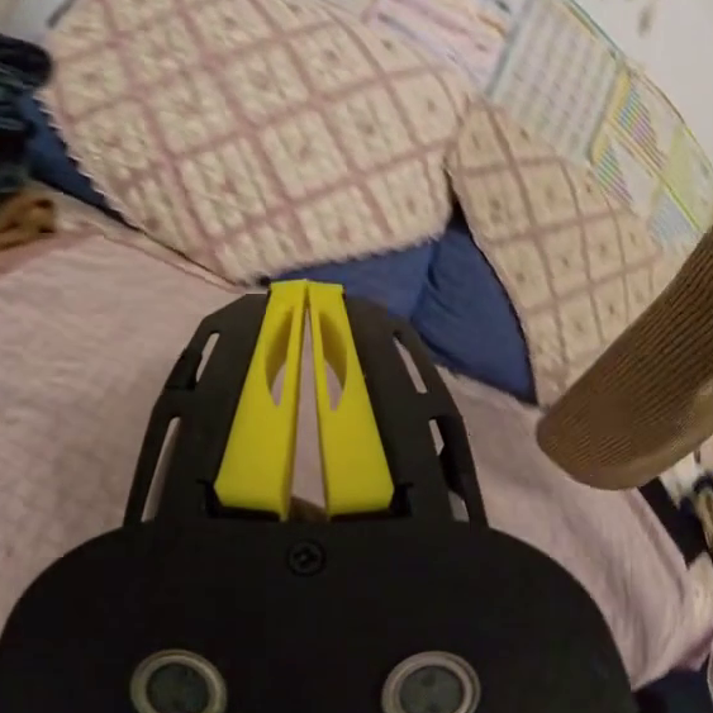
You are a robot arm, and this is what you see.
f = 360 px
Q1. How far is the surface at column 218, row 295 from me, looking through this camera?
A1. The surface at column 218, row 295 sits about 995 millimetres away.

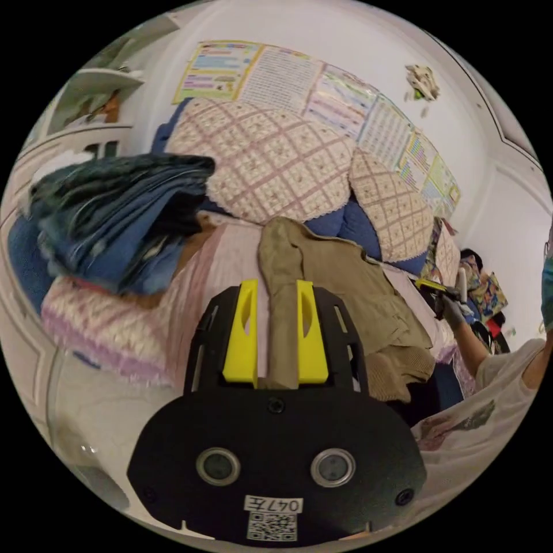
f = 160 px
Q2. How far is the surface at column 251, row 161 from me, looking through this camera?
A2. The surface at column 251, row 161 sits about 1096 millimetres away.

